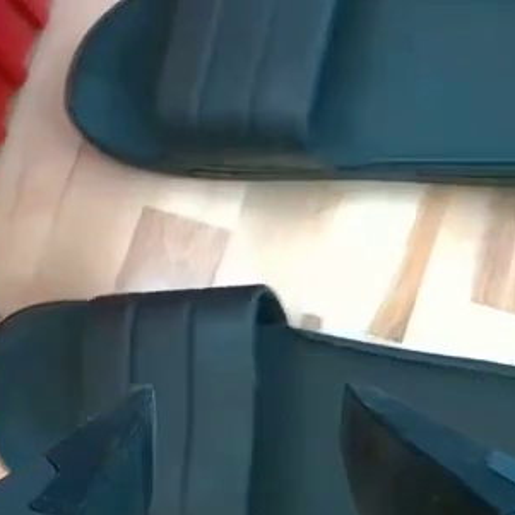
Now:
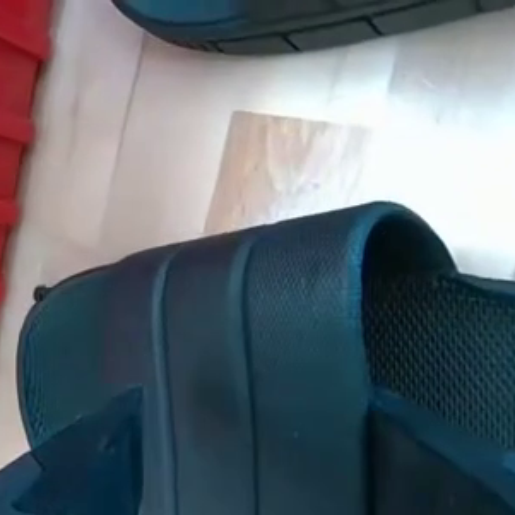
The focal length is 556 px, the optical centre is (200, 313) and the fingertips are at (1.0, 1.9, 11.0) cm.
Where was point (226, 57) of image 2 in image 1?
[139, 169]
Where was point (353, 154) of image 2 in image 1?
[218, 245]
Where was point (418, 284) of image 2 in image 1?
[268, 330]
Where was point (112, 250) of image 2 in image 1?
[43, 286]
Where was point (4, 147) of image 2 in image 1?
out of view
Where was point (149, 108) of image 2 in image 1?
[82, 191]
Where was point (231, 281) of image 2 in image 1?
[181, 325]
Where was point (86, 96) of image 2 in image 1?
[31, 174]
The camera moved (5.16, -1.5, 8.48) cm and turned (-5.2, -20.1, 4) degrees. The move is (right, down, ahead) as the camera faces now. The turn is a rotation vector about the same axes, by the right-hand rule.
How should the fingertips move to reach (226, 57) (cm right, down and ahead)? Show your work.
Match in image 1: (139, 169)
Lens distortion: small
Corrected for the turn = (139, 169) rotated by (5.2, 20.1, -4) degrees = (326, 107)
Shift in x = 326 - 226 = 100 px
Pixels from centre = 326 - 200 = 126 px
Depth = (focal length * move right - pixels from centre * move ahead) / shift = (556 * 5.16 - 126 * 8.48) / 100 = (2868.96 - 1068.48) / 100 = 1800.48 / 100 = 18.0 cm
Right of the camera = (x - centre x) * depth / focal length = (226 - 200) * 18.0 / 556 = 0.8 cm
Down from the camera = (y - centre y) * depth / focal length = (57 - 313) * 18.0 / 556 = -8.3 cm
From the fingertips = (right, down, depth) - fingertips = (0.8, -8.3, 18.0) - (1.0, 1.9, 11.0) = (-0.2, -10.2, 7.0) cm
Between the fingers? no
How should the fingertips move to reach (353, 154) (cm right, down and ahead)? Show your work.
Match in image 1: (218, 245)
Lens distortion: small
Corrected for the turn = (218, 245) rotated by (5.2, 20.1, -4) degrees = (419, 177)
Shift in x = 419 - 353 = 66 px
Pixels from centre = 419 - 200 = 219 px
Depth = (focal length * move right - pixels from centre * move ahead) / shift = (556 * 5.16 - 219 * 8.48) / 66 = (2868.96 - 1857.12) / 66 = 1011.84 / 66 = 15.3 cm
Right of the camera = (x - centre x) * depth / focal length = (353 - 200) * 15.3 / 556 = 4.2 cm
Down from the camera = (y - centre y) * depth / focal length = (154 - 313) * 15.3 / 556 = -4.4 cm
From the fingertips = (right, down, depth) - fingertips = (4.2, -4.4, 15.3) - (1.0, 1.9, 11.0) = (3.2, -6.3, 4.3) cm
Between the fingers? no
